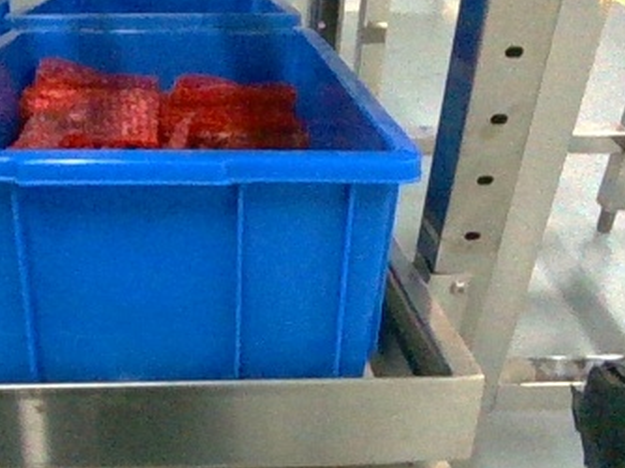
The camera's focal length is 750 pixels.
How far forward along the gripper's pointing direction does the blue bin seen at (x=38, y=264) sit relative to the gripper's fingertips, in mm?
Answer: 307 mm
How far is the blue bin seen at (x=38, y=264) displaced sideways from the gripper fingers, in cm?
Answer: 11.6 cm left
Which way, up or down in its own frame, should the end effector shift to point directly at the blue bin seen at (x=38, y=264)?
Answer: down
